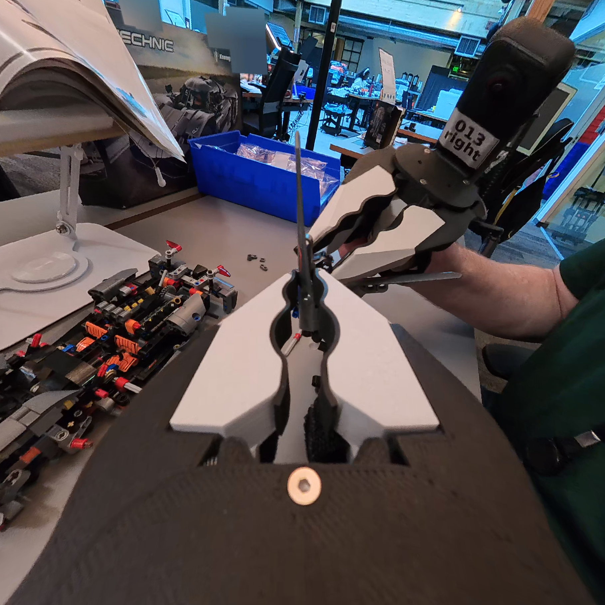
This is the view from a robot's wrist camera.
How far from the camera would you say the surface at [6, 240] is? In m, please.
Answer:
0.370 m
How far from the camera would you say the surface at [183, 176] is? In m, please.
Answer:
0.579 m
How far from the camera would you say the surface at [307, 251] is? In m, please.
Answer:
0.138 m
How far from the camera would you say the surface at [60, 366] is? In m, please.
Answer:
0.212 m
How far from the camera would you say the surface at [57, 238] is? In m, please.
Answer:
0.384 m
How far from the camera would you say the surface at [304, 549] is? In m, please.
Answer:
0.042 m
